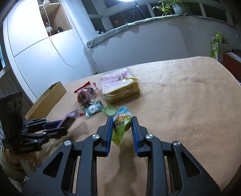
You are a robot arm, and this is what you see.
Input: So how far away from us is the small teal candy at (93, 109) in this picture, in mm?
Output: 207 mm
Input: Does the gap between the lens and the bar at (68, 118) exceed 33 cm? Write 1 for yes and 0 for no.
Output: 0
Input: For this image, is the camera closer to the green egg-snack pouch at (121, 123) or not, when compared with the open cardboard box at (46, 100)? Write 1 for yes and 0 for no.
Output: 1
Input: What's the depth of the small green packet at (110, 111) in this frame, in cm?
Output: 19.1 cm
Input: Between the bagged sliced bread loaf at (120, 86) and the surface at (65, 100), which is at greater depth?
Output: The surface at (65, 100)
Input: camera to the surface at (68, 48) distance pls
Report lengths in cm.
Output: 60.3 cm
